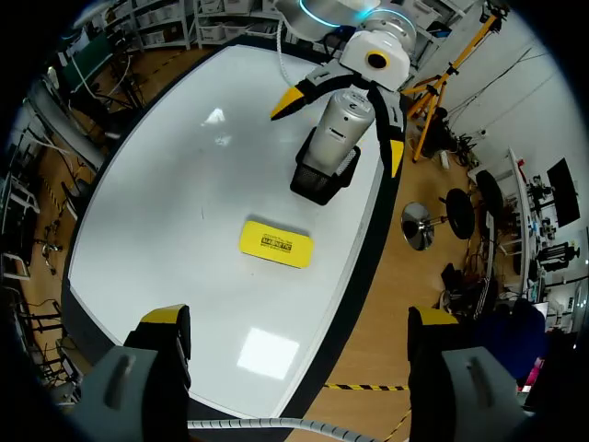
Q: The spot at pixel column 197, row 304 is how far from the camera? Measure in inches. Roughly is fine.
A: 11 in
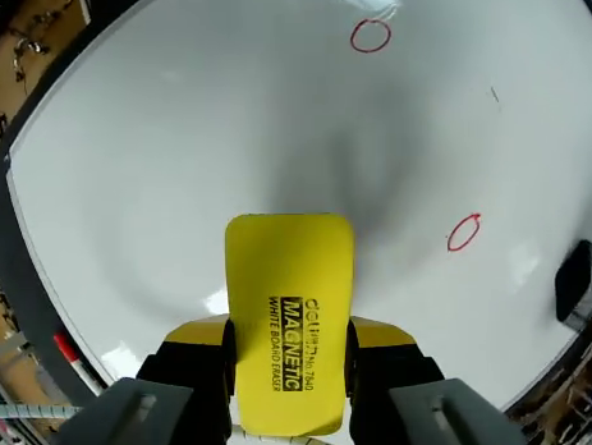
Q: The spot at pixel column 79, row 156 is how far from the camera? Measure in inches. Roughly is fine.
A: 7 in
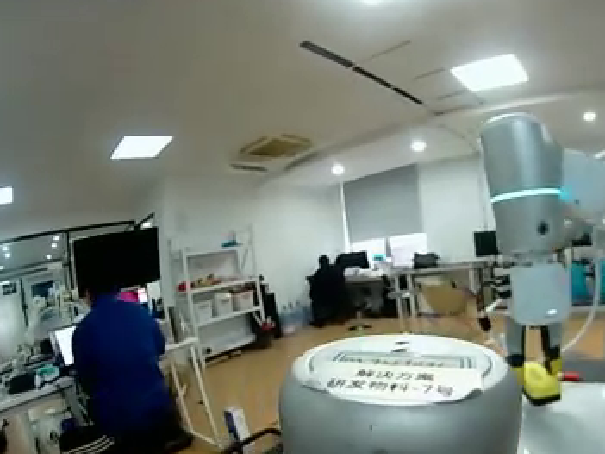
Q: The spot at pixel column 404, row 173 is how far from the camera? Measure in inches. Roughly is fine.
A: 224 in
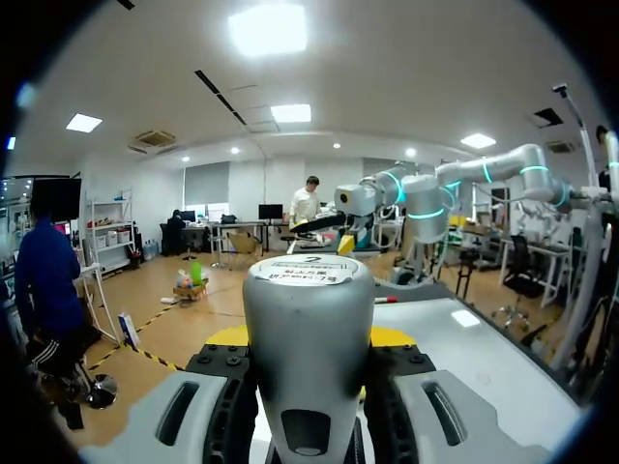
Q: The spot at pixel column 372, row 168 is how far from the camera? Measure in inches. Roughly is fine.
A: 198 in
